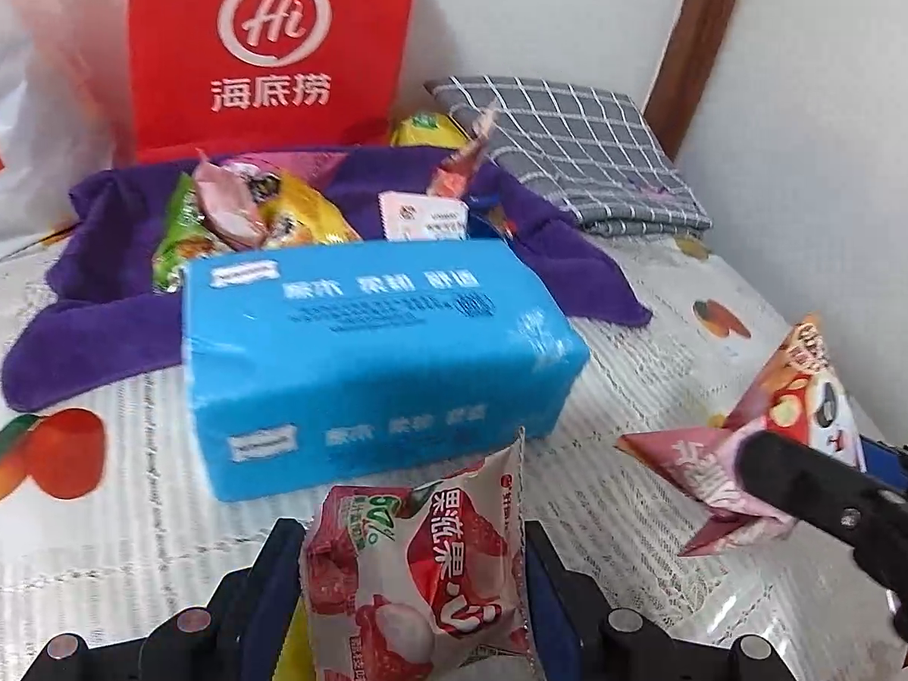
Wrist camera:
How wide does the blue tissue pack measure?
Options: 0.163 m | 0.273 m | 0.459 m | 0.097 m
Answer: 0.097 m
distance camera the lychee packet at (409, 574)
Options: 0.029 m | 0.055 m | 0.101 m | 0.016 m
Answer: 0.101 m
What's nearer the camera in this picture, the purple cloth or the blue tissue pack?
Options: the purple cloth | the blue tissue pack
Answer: the blue tissue pack
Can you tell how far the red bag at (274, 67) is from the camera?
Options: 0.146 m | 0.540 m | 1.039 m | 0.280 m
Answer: 0.280 m
